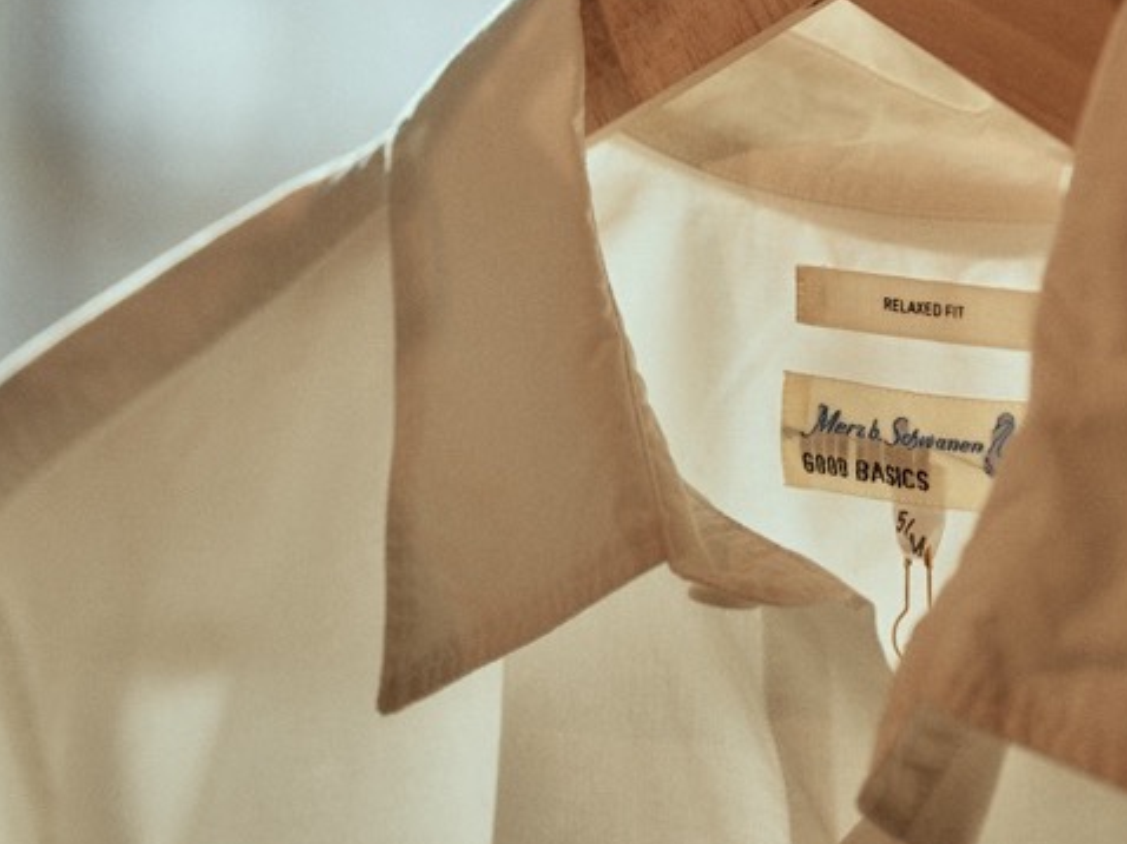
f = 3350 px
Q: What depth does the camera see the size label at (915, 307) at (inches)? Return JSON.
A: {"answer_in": 36.4}
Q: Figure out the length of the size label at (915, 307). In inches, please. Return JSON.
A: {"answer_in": 2.6}
